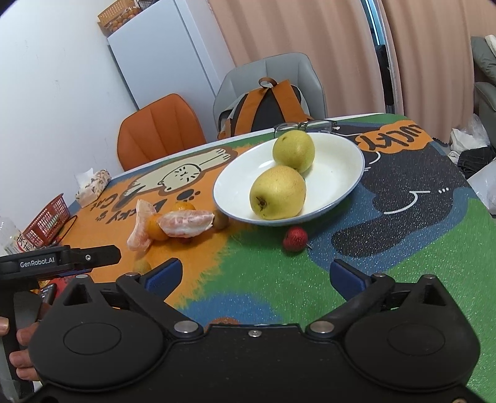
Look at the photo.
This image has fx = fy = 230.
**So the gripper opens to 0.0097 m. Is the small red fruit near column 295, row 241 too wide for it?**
yes

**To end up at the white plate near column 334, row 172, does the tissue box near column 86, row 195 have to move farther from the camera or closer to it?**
closer

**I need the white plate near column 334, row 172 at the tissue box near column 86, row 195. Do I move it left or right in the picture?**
left

